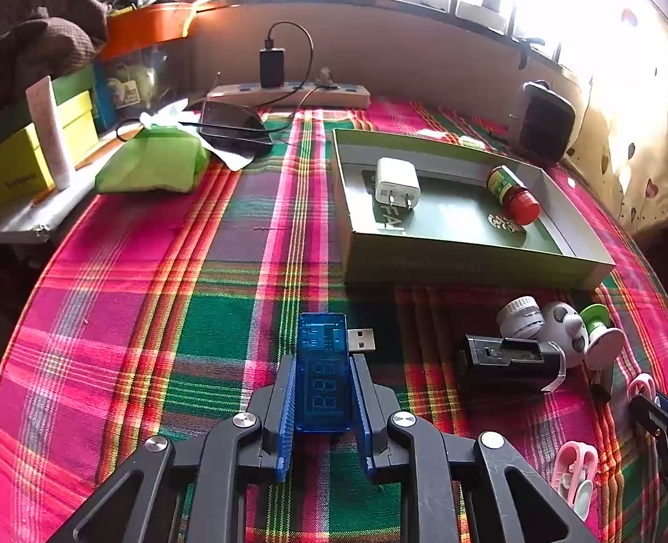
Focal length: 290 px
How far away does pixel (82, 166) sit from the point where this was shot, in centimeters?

Maybe 26.5 centimeters.

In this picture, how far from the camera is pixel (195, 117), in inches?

Estimated at 10.1 inches.

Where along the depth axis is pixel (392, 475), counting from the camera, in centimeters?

6.1 centimeters.

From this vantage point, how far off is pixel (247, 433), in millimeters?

The depth is 68 millimeters.

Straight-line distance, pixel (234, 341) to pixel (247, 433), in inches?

Around 2.8 inches, point to point.

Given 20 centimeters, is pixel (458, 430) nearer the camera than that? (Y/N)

Y.

